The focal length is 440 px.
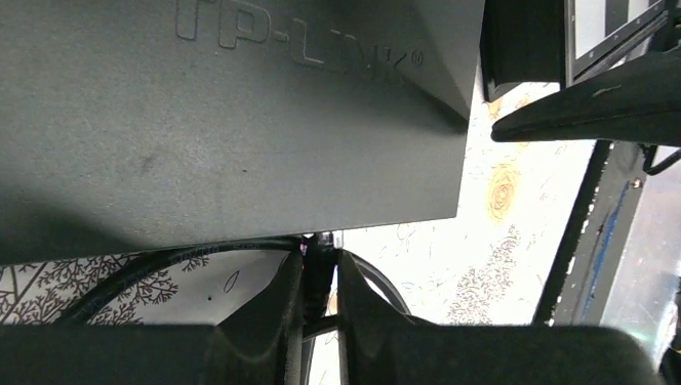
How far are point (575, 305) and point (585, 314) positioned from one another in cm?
2.7

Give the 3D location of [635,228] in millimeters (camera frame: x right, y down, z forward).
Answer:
(306, 38, 462)

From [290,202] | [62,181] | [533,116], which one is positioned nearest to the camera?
[62,181]

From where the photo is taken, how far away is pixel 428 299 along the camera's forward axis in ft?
0.71

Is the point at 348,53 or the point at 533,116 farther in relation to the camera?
the point at 533,116

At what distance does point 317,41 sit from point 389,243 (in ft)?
0.32

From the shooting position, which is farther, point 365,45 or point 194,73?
point 365,45

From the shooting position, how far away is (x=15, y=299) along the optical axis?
0.315 feet

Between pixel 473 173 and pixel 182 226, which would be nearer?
pixel 182 226

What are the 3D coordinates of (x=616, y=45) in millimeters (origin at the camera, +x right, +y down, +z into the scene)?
(145, -77, 234)

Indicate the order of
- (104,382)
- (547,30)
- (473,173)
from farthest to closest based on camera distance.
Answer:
(473,173) → (547,30) → (104,382)

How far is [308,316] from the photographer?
0.490 feet

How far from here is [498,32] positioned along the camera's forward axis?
0.21 m

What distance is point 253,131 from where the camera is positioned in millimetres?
104

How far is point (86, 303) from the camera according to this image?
104 mm

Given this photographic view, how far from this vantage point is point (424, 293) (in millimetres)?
211

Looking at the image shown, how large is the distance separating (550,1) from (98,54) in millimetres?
176

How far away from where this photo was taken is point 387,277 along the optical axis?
0.19m

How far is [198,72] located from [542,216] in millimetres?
265

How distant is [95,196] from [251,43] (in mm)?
47

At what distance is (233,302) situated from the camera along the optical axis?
137mm

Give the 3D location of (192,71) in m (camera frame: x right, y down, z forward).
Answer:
(-0.031, -0.025, 0.092)

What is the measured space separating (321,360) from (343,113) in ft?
0.33
